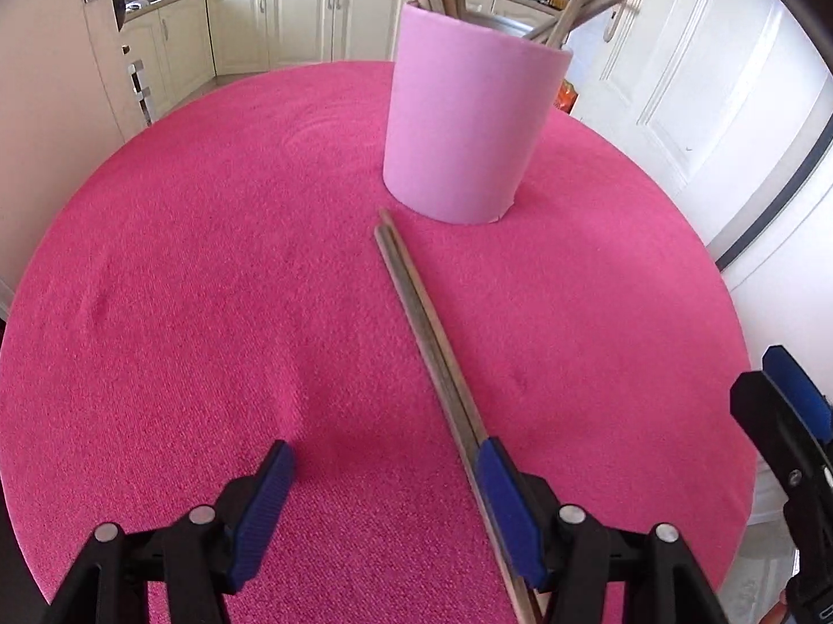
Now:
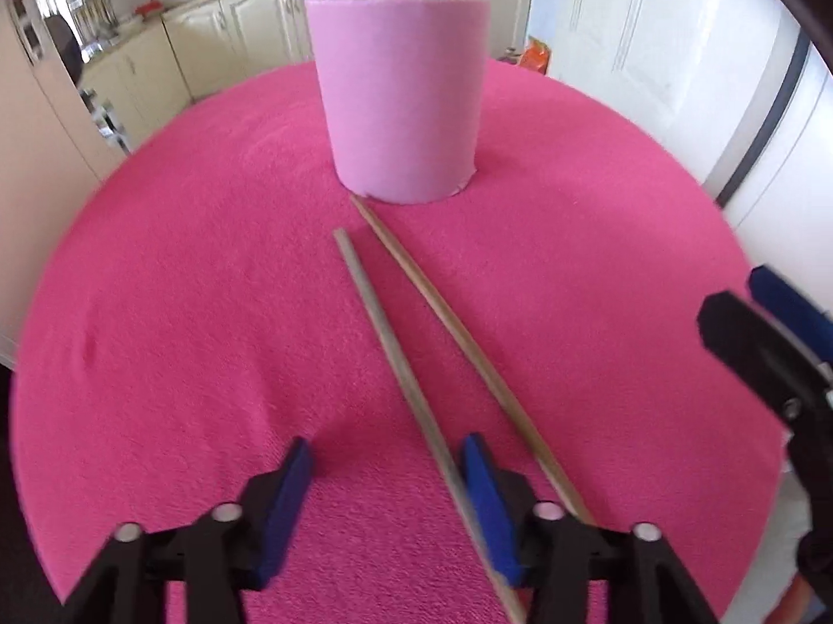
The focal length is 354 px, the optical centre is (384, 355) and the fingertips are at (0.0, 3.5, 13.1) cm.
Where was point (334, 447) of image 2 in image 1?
[364, 446]
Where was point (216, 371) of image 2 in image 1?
[245, 353]
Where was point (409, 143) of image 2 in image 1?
[469, 166]
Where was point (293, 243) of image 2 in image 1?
[336, 238]
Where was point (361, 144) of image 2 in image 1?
[418, 157]
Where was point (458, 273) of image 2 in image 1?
[493, 296]
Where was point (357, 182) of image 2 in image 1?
[403, 192]
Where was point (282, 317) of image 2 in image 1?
[321, 310]
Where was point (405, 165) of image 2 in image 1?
[455, 186]
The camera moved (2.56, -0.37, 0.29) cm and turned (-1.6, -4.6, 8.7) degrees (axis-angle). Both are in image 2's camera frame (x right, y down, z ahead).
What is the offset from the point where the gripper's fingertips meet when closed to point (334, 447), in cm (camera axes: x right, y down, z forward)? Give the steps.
In image 1: (364, 446)
Lens distortion: small
Without the rotation = (364, 446) rotated by (1.6, 4.6, -8.7) degrees = (406, 435)
Disparity in x = 406 - 334 = 72 px
Pixels from centre = 406 - 384 = 22 px
Depth = (focal length * move right - pixels from centre * move ahead) / disparity = (354 * 2.56 - 22 * 0.29) / 72 = (906.24 - 6.38) / 72 = 899.86 / 72 = 12.5 cm
Right of the camera = (x - centre x) * depth / focal length = (334 - 384) * 12.5 / 354 = -1.8 cm
Down from the camera = (y - centre y) * depth / focal length = (447 - 355) * 12.5 / 354 = 3.2 cm
From the fingertips = (right, down, depth) - fingertips = (-1.8, 3.2, 12.5) - (0.0, 3.5, 13.1) = (-1.8, -0.3, -0.6) cm
Between the fingers? yes
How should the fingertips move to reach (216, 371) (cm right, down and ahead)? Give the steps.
In image 1: (245, 353)
Lens distortion: too large to triangulate
Estimated depth ~ 13.6 cm
Right of the camera ~ -7.0 cm
Down from the camera ~ 0.7 cm
From the fingertips = (right, down, depth) - fingertips = (-7.0, 0.7, 13.6) - (0.0, 3.5, 13.1) = (-7.0, -2.8, 0.5) cm
Between the fingers? no
